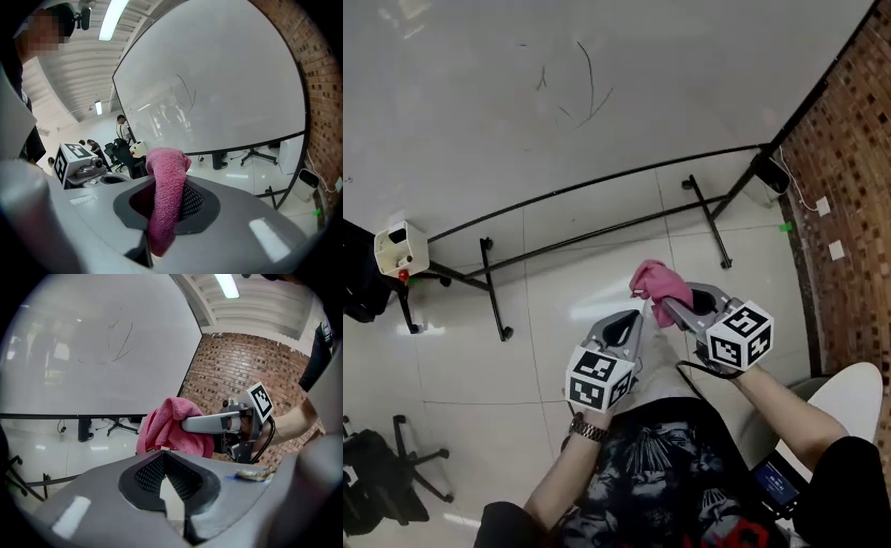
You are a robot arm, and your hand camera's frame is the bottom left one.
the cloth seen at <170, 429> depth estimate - 13.6 centimeters
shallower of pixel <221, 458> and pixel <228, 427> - pixel <228, 427>
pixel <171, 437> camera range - 13.3 centimeters
